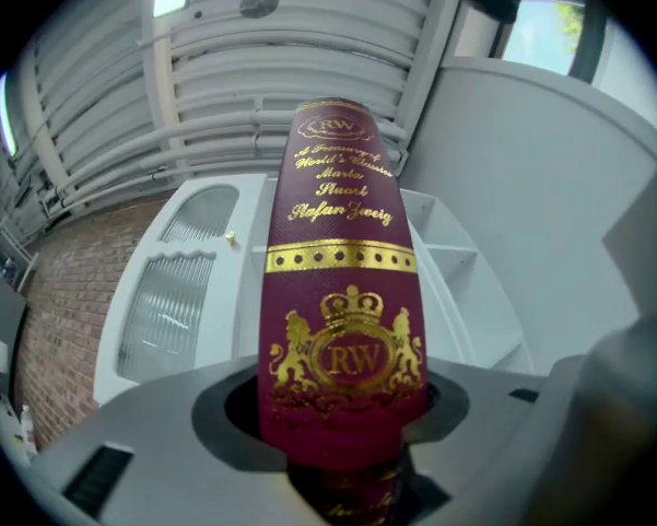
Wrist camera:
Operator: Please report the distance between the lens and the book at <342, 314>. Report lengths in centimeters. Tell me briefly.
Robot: The distance from the camera to the book at <342, 314> is 5.8 centimeters.
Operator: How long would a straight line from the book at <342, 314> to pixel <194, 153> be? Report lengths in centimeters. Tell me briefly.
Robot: Measured point to point, the book at <342, 314> and pixel <194, 153> are 136.7 centimeters apart.
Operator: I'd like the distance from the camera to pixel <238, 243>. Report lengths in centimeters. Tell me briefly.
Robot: Relative to the camera, pixel <238, 243> sits at a depth of 29.9 centimeters.
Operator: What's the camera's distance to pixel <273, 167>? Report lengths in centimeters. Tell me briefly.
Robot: Pixel <273, 167> lies at roughly 104.0 centimeters from the camera.
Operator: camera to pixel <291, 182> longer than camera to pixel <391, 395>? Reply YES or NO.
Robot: YES
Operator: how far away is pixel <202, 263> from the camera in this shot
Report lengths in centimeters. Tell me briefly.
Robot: The camera is separated from pixel <202, 263> by 26.8 centimeters.
